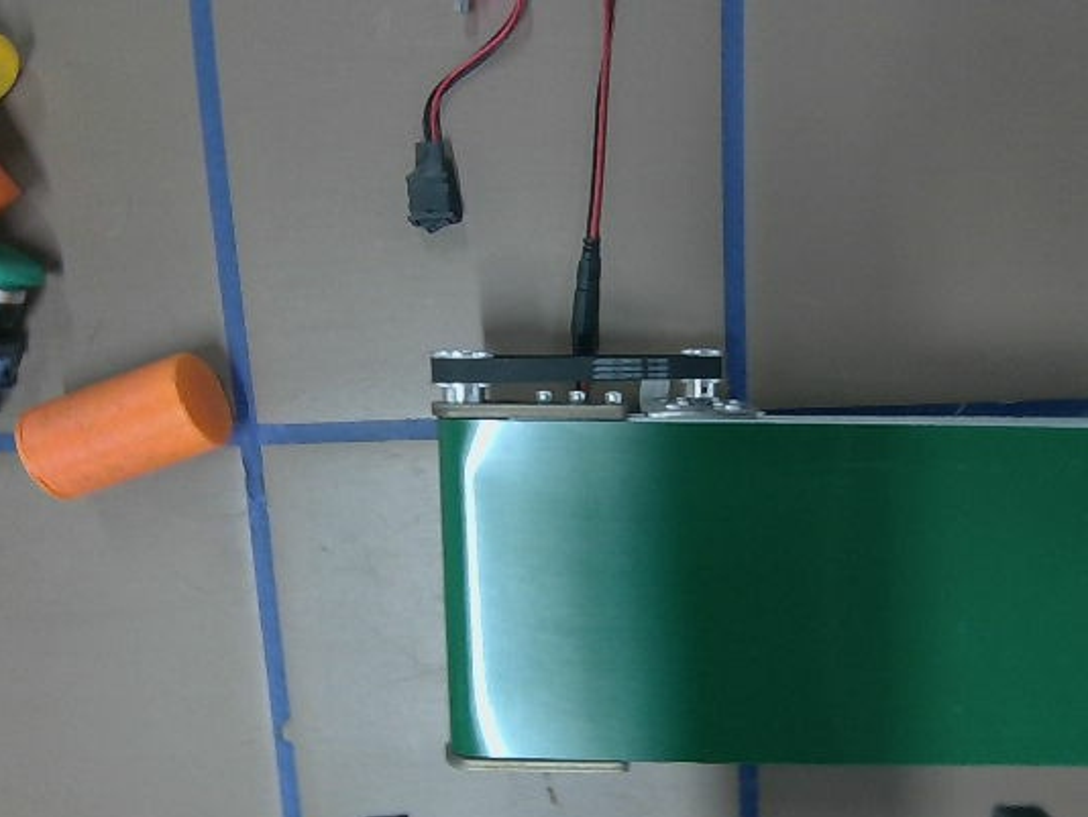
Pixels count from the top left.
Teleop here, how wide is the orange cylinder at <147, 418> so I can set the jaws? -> roughly 4.5 centimeters
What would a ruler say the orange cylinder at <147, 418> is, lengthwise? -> roughly 9.2 centimeters
